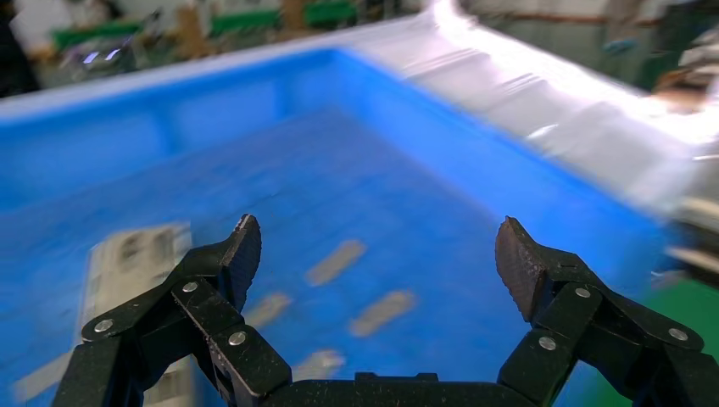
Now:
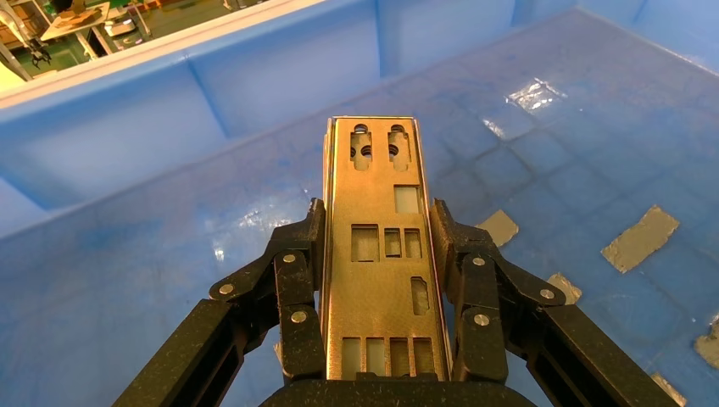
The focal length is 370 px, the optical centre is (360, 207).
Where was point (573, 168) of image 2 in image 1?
[307, 213]
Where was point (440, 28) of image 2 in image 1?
[220, 115]
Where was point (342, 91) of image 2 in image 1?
[135, 163]
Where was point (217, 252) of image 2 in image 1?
out of view
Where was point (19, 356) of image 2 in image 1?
out of view
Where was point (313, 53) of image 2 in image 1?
[100, 133]
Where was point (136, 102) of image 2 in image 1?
out of view
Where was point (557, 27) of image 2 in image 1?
[319, 116]
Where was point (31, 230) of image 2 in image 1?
out of view
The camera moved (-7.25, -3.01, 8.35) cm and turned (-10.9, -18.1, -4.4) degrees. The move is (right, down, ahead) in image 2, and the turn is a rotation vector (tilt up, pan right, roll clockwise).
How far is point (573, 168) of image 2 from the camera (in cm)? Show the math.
In image 1: (307, 213)
Lens distortion: small
With the camera's turn undone = (307, 213) rotated by (10.9, 18.1, 4.4) degrees = (428, 142)
Shift in x = 428 - 573 = -145 px
Pixels from centre = 428 - 360 = 68 px
Depth = (focal length * move right - pixels from centre * move ahead) / shift = (370 * (-7.25) - 68 * 8.35) / (-145) = (-2682.5 - 567.8) / (-145) = -3250.3 / (-145) = 22.4 cm
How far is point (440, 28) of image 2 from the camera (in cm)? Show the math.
In image 1: (220, 115)
Lens distortion: small
With the camera's turn undone = (220, 115) rotated by (10.9, 18.1, 4.4) degrees = (348, 38)
Shift in x = 348 - 440 = -92 px
Pixels from centre = 348 - 360 = -12 px
Depth = (focal length * move right - pixels from centre * move ahead) / shift = (370 * (-7.25) - (-12) * 8.35) / (-92) = (-2682.5 - (-100.2)) / (-92) = -2582.3 / (-92) = 28.1 cm
